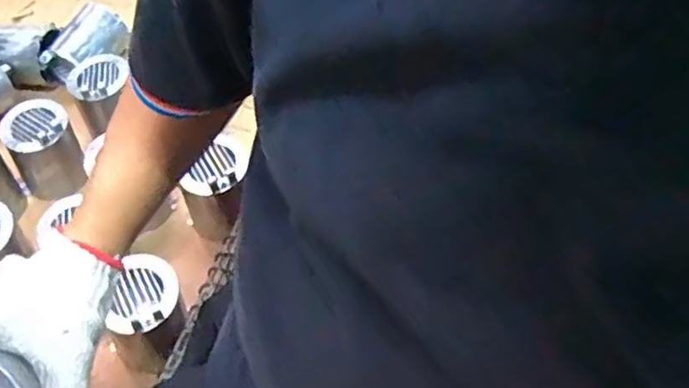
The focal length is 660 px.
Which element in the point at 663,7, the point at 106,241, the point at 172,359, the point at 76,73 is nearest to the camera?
the point at 663,7

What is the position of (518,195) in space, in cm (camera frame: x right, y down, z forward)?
(5.7, 0.0, 23.6)

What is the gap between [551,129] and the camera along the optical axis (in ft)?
0.73

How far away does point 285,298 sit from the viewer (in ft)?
1.05

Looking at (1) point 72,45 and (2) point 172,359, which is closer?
(2) point 172,359

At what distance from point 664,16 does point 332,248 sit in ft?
0.49

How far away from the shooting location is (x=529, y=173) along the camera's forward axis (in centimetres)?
23.1

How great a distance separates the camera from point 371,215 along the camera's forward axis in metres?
0.27

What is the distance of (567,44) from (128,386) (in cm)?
64.7

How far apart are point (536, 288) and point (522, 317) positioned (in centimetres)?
1.3

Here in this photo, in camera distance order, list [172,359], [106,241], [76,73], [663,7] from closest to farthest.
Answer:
[663,7] < [106,241] < [172,359] < [76,73]

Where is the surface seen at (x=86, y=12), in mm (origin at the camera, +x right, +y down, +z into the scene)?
(-411, -290, 985)

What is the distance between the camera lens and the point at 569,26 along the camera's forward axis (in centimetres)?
20.5

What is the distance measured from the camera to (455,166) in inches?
9.54

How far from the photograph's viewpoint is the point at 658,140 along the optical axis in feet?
0.69

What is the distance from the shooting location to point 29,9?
112.7cm

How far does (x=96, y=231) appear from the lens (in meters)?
0.46

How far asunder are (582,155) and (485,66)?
0.133ft

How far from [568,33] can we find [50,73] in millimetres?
935

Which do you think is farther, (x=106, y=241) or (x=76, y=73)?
(x=76, y=73)

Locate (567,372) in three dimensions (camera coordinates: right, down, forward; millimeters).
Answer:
(79, 64, 257)

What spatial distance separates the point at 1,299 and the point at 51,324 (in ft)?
0.14

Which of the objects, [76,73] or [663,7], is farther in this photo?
[76,73]
